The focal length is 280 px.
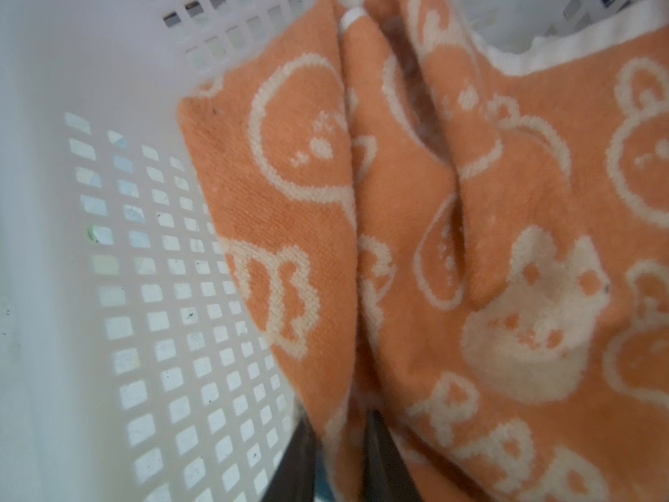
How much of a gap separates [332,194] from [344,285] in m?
0.025

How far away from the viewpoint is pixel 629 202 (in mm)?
97

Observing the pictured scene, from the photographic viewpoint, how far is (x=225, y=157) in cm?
8.9

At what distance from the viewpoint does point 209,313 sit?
5.01 inches

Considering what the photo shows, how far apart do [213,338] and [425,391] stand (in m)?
0.091

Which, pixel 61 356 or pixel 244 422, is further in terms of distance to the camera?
pixel 244 422

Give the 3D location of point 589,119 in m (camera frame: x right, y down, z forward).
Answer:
(0.094, -0.045, 0.104)

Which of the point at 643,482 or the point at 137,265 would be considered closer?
the point at 643,482

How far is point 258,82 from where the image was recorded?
0.303 ft

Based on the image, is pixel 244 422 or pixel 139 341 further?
pixel 244 422

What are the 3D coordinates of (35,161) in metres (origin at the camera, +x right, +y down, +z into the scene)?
(-0.094, -0.026, 0.092)

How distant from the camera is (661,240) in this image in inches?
3.70

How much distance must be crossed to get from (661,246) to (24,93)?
217 millimetres

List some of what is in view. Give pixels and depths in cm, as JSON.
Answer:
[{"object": "orange rabbit-print terry towel", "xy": [511, 195], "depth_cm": 9.7}]

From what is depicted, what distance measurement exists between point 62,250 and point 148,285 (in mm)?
26

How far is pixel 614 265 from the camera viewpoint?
9.4 cm

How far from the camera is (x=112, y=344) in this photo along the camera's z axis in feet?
0.294

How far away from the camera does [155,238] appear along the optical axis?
0.116 meters
